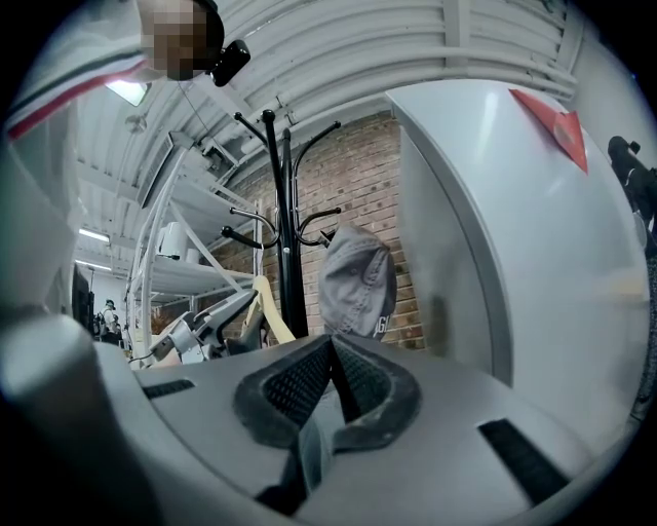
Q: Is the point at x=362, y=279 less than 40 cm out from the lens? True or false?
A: true
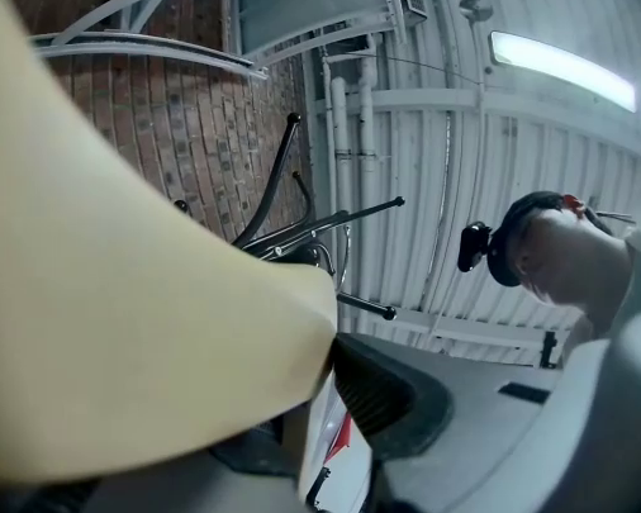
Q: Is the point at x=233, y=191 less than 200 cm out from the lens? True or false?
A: true
